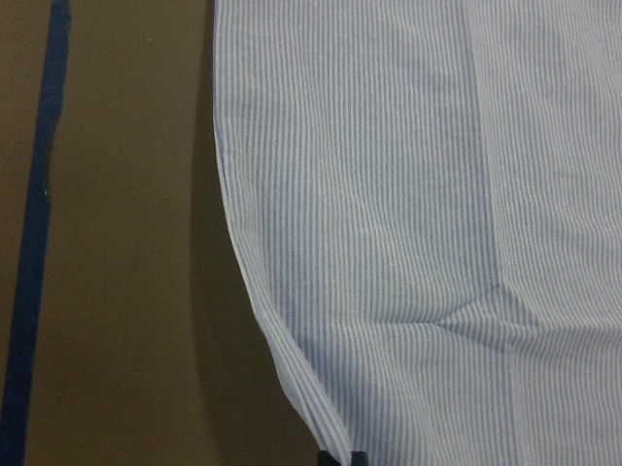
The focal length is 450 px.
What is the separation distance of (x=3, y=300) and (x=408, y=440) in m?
0.17

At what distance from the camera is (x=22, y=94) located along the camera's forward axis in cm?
20.2

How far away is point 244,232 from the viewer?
20.1 cm

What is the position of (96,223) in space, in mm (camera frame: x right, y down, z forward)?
(-92, -5, 194)

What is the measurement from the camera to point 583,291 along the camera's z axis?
0.717 feet

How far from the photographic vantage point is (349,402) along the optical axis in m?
0.18

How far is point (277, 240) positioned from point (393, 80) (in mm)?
104

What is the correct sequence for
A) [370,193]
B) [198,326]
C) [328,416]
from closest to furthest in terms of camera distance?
[328,416], [198,326], [370,193]

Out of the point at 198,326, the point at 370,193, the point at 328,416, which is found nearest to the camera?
the point at 328,416

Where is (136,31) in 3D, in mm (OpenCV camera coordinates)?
(-84, -98, 216)

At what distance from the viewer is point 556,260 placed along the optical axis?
221 mm

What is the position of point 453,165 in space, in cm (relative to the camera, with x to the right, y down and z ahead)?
(7.1, -3.5, 22.6)

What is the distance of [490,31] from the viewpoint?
9.74 inches

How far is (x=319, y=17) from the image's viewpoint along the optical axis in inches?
9.15

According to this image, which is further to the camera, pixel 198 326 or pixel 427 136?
pixel 427 136

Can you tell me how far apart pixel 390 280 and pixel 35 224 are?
0.509 ft

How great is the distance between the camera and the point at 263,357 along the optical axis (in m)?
0.19

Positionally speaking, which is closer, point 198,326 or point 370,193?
point 198,326

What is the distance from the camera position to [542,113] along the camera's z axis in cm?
24.0

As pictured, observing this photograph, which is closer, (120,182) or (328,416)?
(328,416)

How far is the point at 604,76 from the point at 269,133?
19.1cm

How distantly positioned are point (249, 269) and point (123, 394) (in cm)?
7.1

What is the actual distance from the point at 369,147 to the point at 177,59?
101mm
